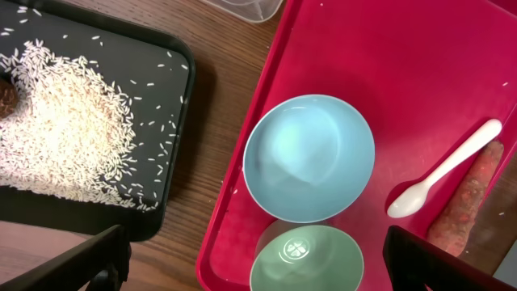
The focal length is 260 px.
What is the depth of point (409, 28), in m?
0.257
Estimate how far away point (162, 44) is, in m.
0.234
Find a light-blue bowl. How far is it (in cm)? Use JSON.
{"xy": [309, 153], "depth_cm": 27.7}
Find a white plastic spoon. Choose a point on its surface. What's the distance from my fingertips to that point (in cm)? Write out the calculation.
Where the fingertips would meet: at (256, 239), depth ≈ 9.5 cm
White plastic spoon: at (408, 203), depth ≈ 30.3 cm
Ahead = object depth − fingertip depth = 30.3 − 9.5 = 20.8 cm
Right of the fingertips ≈ 17.5 cm
Down from the fingertips ≈ 3.2 cm
Straight-line distance = √(ahead² + right² + down²) = √(20.8² + 17.5² + 3.2²) = 27.4 cm
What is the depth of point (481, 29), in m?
0.266
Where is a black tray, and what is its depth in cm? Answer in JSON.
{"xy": [29, 208], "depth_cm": 24.3}
